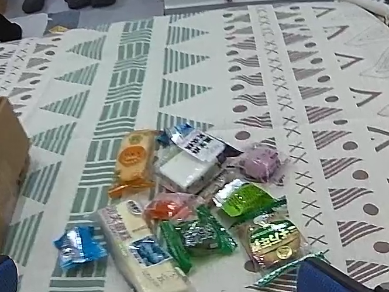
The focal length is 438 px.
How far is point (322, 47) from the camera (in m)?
0.591
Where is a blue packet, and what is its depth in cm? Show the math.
Location: (79, 246)
Opposite edges: (58, 252), (98, 240)
Size in the image = sqrt((98 - 58)**2 + (252 - 240)**2) = 42 px
Real size ~ 3.8 cm
Distance = focal length * real size / size in the image = 438 * 3.8 / 42 = 39.6 cm
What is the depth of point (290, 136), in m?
0.479
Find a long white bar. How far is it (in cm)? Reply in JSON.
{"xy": [147, 254], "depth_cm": 35.8}
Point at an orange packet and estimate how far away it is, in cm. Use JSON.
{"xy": [135, 161], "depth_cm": 45.5}
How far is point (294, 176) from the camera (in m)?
0.436
